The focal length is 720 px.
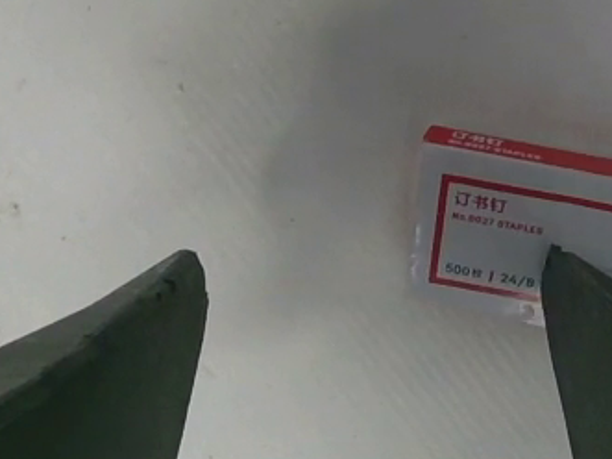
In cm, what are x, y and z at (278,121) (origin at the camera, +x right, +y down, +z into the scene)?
(-0.6, -2.5, 16.8)

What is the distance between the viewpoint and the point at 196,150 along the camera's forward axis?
0.179 m

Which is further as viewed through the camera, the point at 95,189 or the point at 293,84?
the point at 95,189

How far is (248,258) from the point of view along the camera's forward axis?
0.188 meters

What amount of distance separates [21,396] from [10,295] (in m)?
0.159

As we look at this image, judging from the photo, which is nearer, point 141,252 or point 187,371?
point 187,371

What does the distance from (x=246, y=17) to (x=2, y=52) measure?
0.229ft

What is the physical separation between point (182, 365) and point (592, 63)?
0.320 ft

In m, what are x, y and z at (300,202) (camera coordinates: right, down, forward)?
(-0.001, -0.007, 0.175)

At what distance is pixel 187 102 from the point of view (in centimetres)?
17.4

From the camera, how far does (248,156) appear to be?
0.175 metres

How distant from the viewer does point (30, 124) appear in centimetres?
19.5

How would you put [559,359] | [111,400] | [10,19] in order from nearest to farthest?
[111,400]
[559,359]
[10,19]

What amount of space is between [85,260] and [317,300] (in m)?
0.069

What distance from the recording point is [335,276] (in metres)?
0.181

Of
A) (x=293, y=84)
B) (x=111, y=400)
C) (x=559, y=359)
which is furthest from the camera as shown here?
(x=293, y=84)

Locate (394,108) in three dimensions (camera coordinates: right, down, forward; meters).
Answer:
(0.020, -0.027, 0.155)

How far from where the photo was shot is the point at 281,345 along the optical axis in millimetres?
198

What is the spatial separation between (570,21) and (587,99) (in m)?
0.016

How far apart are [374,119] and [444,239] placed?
31mm

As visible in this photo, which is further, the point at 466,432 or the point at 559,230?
the point at 466,432

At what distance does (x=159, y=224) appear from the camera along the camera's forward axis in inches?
7.65

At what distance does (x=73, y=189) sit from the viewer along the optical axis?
0.200 meters
